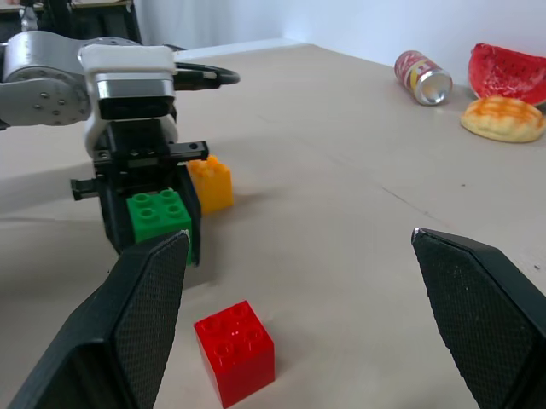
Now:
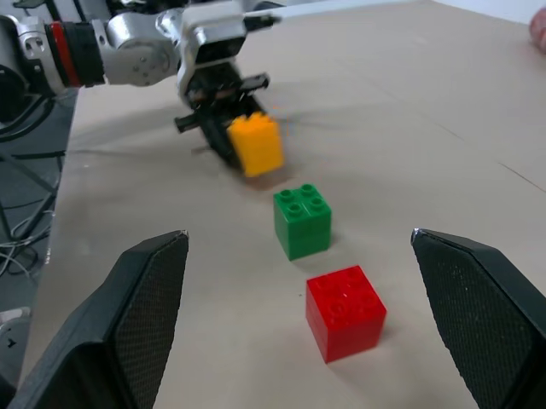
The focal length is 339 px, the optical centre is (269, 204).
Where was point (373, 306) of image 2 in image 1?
[259, 340]
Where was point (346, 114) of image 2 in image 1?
[243, 151]
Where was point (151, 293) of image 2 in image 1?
on the gripper
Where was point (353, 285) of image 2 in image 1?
[240, 321]
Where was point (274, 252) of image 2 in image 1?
hidden
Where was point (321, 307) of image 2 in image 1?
[208, 350]
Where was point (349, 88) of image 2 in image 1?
[245, 126]
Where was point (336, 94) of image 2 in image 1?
[233, 132]
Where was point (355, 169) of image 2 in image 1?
[251, 203]
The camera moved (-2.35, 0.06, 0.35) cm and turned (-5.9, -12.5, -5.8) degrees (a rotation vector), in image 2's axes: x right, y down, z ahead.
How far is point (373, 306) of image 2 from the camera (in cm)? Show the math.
Match in image 1: (259, 340)
Lens distortion: small
Corrected for the turn = (259, 340) rotated by (5.9, 12.5, 5.8) degrees = (321, 304)
Parallax in x = 321 - 373 = -52 px
Pixels from centre = 321 - 269 = 52 px
Depth = (focal length * move right - pixels from centre * move ahead) / parallax = (339 * (-2.35) - 52 * 0.35) / (-52) = (-796.65 - 18.2) / (-52) = -814.85 / (-52) = 15.7 cm
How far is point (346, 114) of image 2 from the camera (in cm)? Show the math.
Match in image 1: (243, 151)
Lens distortion: small
Corrected for the turn = (243, 151) rotated by (5.9, 12.5, 5.8) degrees = (325, 115)
Parallax in x = 325 - 346 = -21 px
Pixels from centre = 325 - 269 = 56 px
Depth = (focal length * move right - pixels from centre * move ahead) / parallax = (339 * (-2.35) - 56 * 0.35) / (-21) = (-796.65 - 19.6) / (-21) = -816.25 / (-21) = 38.9 cm
